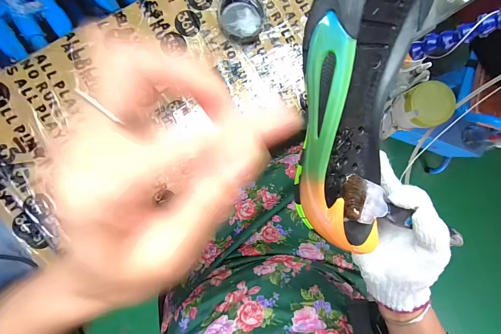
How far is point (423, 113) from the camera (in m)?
0.43
